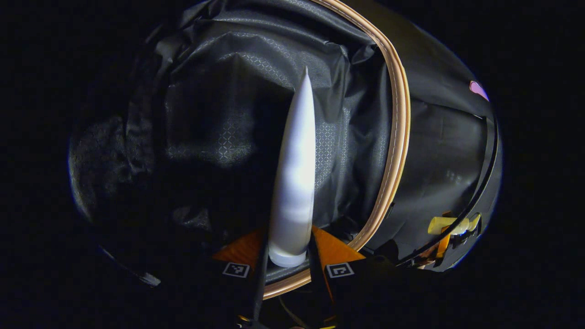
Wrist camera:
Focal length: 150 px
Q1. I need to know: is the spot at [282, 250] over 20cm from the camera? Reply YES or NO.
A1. NO

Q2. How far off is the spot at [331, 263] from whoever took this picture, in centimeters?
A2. ~7cm

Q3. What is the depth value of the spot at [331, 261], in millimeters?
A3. ~71mm

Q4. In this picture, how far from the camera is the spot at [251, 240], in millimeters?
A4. ~98mm

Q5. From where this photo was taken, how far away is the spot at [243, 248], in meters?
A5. ~0.08m

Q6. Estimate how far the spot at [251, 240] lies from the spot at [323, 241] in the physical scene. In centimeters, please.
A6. ~6cm

